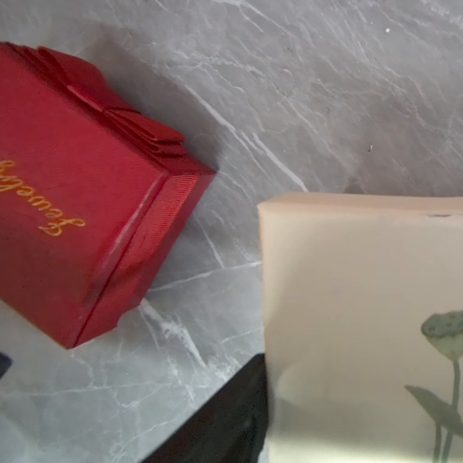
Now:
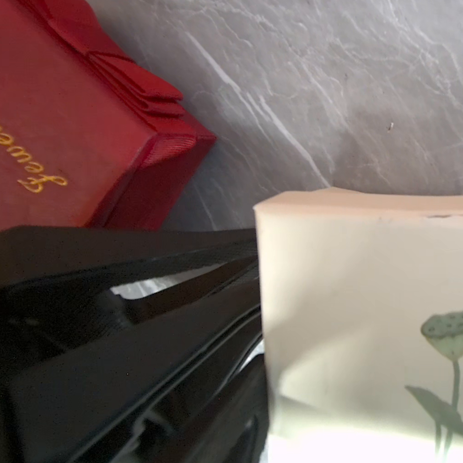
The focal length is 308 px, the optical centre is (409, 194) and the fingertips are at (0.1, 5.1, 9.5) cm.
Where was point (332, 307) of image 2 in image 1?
[333, 306]
